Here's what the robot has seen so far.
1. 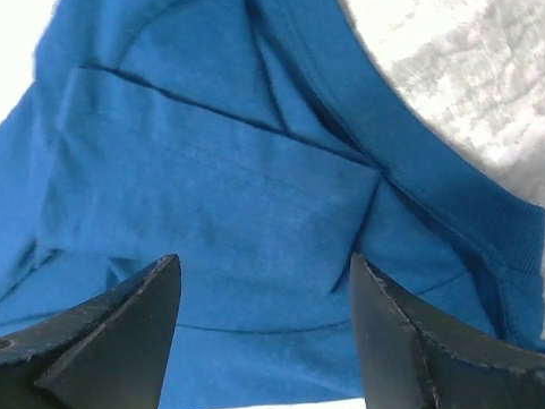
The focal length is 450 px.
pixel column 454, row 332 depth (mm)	83
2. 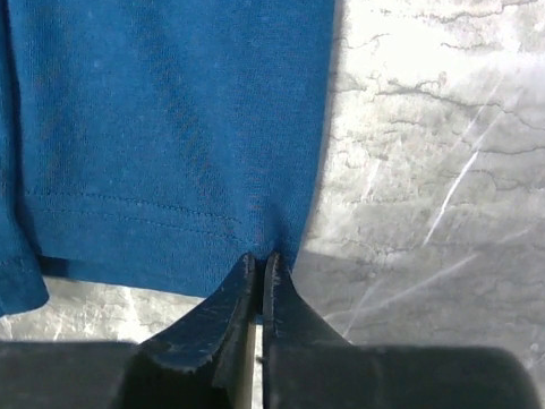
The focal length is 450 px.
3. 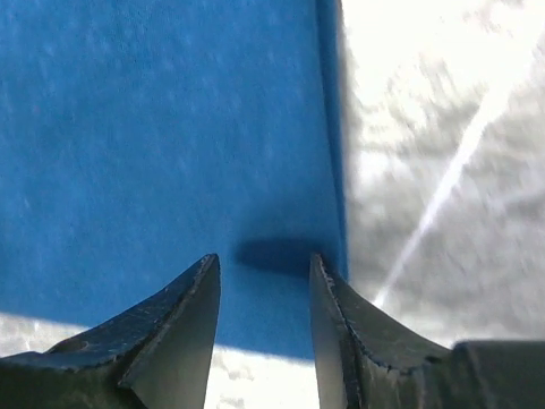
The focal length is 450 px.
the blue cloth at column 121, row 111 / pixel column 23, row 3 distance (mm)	51
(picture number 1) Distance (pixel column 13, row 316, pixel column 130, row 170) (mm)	219
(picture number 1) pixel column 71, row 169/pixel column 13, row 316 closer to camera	pixel column 71, row 169
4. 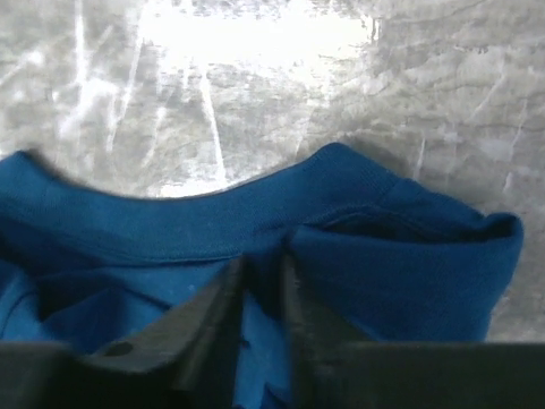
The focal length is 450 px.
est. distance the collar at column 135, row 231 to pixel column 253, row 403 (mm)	80
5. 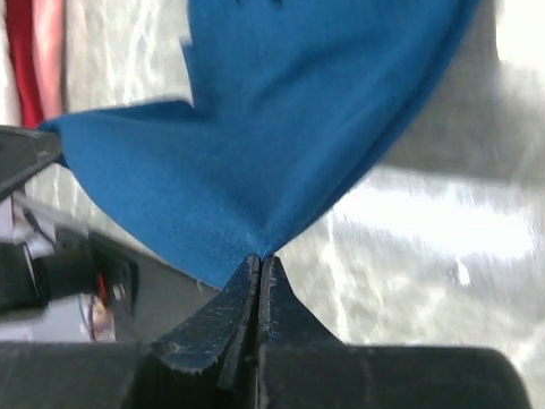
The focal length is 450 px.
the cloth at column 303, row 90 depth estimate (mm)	279
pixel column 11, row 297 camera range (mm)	442
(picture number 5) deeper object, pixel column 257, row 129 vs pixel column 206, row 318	pixel column 257, row 129
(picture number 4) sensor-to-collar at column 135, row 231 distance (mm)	171
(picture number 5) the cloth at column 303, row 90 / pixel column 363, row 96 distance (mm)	67
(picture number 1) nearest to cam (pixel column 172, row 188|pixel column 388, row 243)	pixel column 388, row 243
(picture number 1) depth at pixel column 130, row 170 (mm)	236
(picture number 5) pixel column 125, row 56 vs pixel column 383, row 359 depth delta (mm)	406
